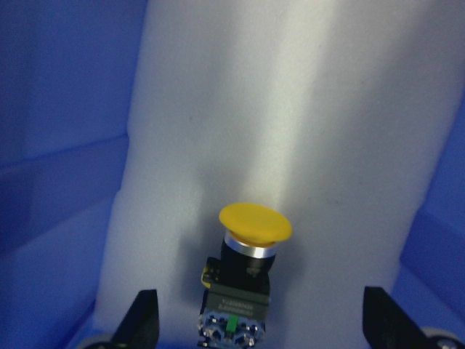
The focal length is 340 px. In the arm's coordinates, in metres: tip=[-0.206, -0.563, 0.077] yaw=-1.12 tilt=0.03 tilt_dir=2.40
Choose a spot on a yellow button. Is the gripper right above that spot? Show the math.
Yellow button: pixel (259, 225)
Spot straight below the gripper: (257, 274)
Gap right in the picture ≈ 0.001 m
Gap up in the picture ≈ 0.026 m
Picture right, in the arm's axes = (cos(yaw), sin(yaw)) = (cos(-1.12), sin(-1.12)) = (0.436, -0.900)
Picture up, in the arm's axes = (-sin(yaw), cos(yaw)) = (0.900, 0.436)
Move = gap right · picture right + gap up · picture up = 0.001 · (0.436, -0.900) + 0.026 · (0.900, 0.436) = (0.024, 0.010) m
Goal = tip + move = (-0.206, -0.563) + (0.024, 0.010) = (-0.182, -0.553) m
Length of the move = √(0.024² + 0.010²) = 0.026 m
Lined up (within 0.02 m)? 0.026 ≥ 0.02, so no
